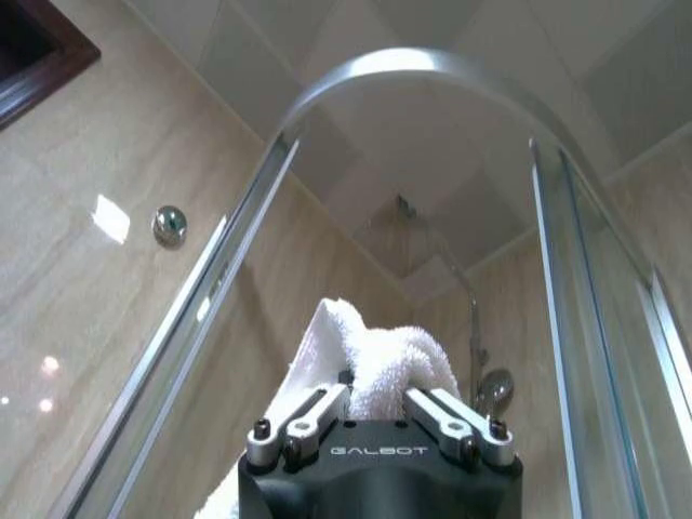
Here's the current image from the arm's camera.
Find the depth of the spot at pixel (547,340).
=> I'd say 101.9 centimetres.
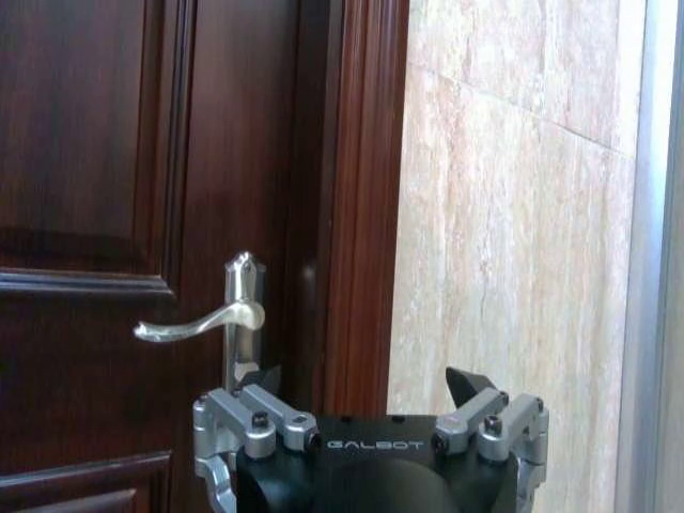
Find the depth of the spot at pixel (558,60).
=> I'd say 46.4 centimetres.
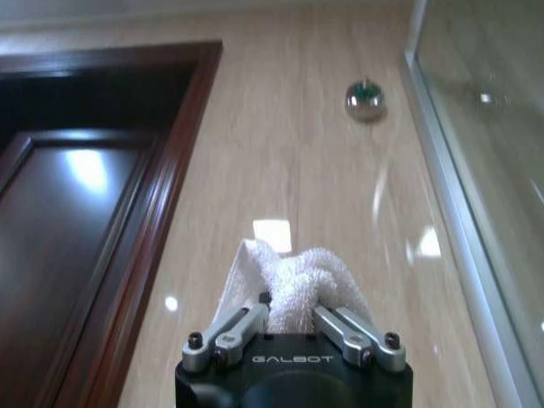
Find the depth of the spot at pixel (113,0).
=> I'd say 107.3 centimetres.
